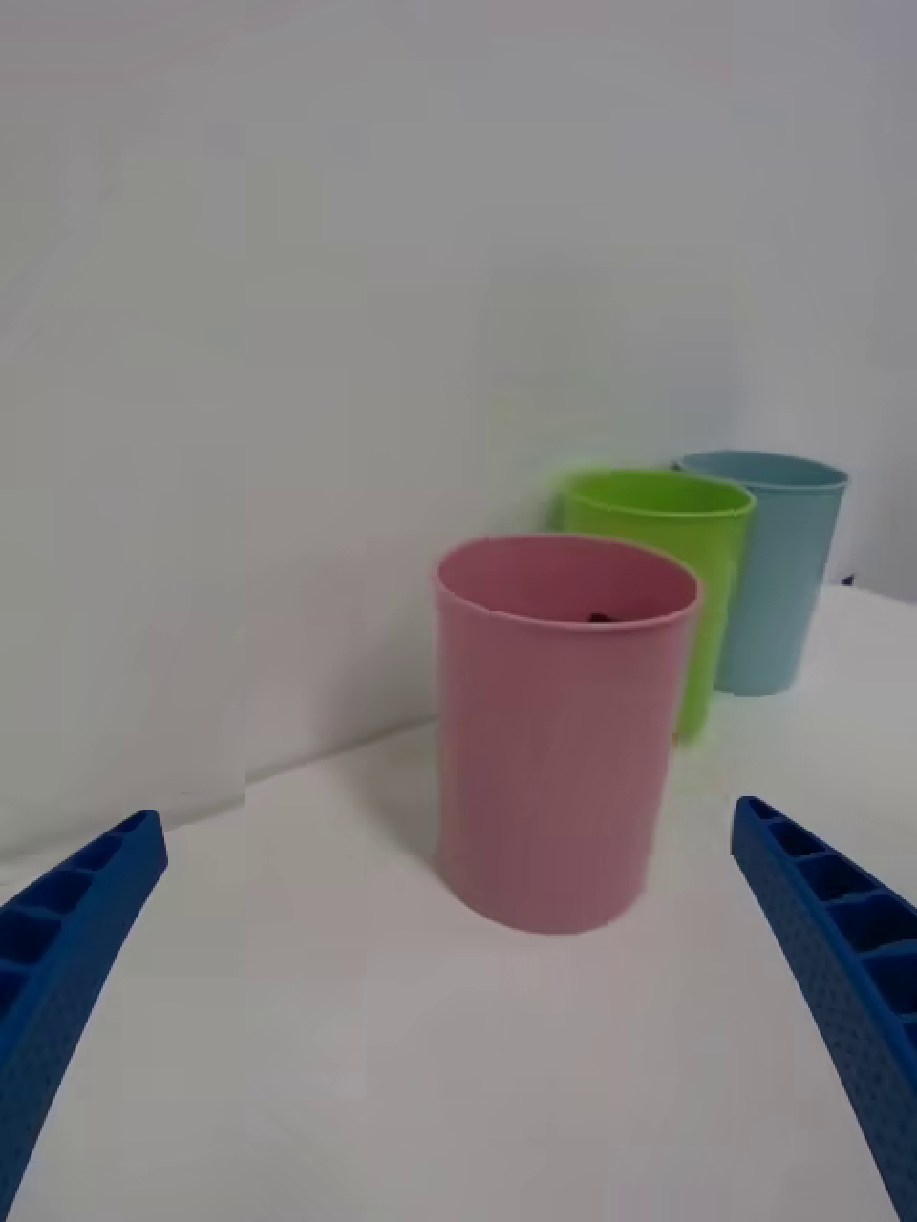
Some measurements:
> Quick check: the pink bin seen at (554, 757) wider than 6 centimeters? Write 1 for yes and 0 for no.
1
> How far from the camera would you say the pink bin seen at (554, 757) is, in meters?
0.43 meters
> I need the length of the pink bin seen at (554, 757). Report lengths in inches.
11 inches
